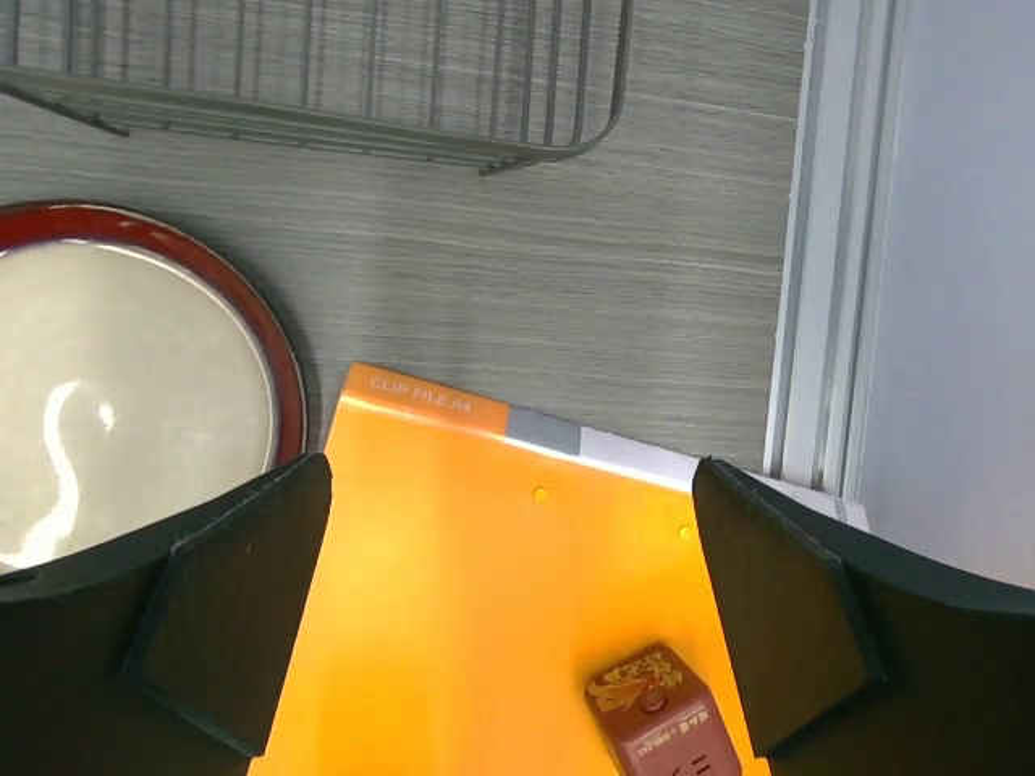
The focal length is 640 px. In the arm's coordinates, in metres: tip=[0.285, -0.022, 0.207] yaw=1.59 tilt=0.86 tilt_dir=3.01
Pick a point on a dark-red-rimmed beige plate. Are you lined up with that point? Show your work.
Dark-red-rimmed beige plate: pixel (114, 388)
Going straight down, the gripper lands at: (455, 413)
Gap right in the picture ≈ -0.165 m
Gap up in the picture ≈ 0.012 m
Picture right, in the arm's axes = (cos(yaw), sin(yaw)) = (cos(1.59), sin(1.59)) = (-0.019, 1.000)
Picture up, in the arm's axes = (-sin(yaw), cos(yaw)) = (-1.000, -0.019)
Move = gap right × picture right + gap up × picture up = -0.165 × (-0.019, 1.000) + 0.012 × (-1.000, -0.019) = (-0.009, -0.165) m
Goal = tip + move = (0.285, -0.022) + (-0.009, -0.165) = (0.276, -0.187) m
Length of the move = √((-0.009)² + (-0.165)²) = 0.165 m
Lined up (within 0.02 m)? 0.165 ≥ 0.02, so no
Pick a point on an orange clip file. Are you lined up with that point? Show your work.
Orange clip file: pixel (502, 613)
Going straight down, the gripper lands at: (455, 413)
Gap right in the picture ≈ 0.026 m
Gap up in the picture ≈ -0.110 m
Picture right, in the arm's axes = (cos(yaw), sin(yaw)) = (cos(1.59), sin(1.59)) = (-0.019, 1.000)
Picture up, in the arm's axes = (-sin(yaw), cos(yaw)) = (-1.000, -0.019)
Move = gap right × picture right + gap up × picture up = 0.026 × (-0.019, 1.000) + (-0.110) × (-1.000, -0.019) = (0.110, 0.028) m
Goal = tip + move = (0.285, -0.022) + (0.110, 0.028) = (0.395, 0.006) m
Length of the move = √(0.110² + 0.028²) = 0.114 m
Lined up (within 0.02 m)? 0.114 ≥ 0.02, so no
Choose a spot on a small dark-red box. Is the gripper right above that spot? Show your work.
Small dark-red box: pixel (655, 712)
Going straight down, the gripper lands at: (455, 413)
Gap right in the picture ≈ 0.098 m
Gap up in the picture ≈ -0.148 m
Picture right, in the arm's axes = (cos(yaw), sin(yaw)) = (cos(1.59), sin(1.59)) = (-0.019, 1.000)
Picture up, in the arm's axes = (-sin(yaw), cos(yaw)) = (-1.000, -0.019)
Move = gap right × picture right + gap up × picture up = 0.098 × (-0.019, 1.000) + (-0.148) × (-1.000, -0.019) = (0.146, 0.101) m
Goal = tip + move = (0.285, -0.022) + (0.146, 0.101) = (0.431, 0.079) m
Length of the move = √(0.146² + 0.101²) = 0.178 m
Lined up (within 0.02 m)? 0.178 ≥ 0.02, so no
